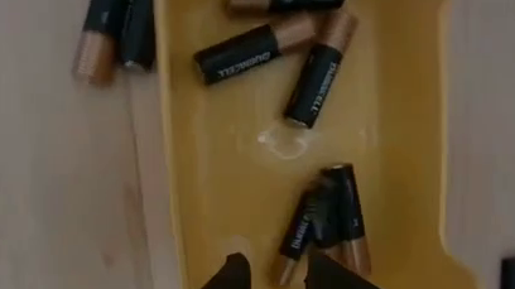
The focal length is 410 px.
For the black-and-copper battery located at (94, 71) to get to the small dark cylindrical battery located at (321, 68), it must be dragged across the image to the right.
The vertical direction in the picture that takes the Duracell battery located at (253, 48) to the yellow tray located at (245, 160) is down.
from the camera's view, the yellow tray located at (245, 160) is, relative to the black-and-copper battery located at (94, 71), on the right.
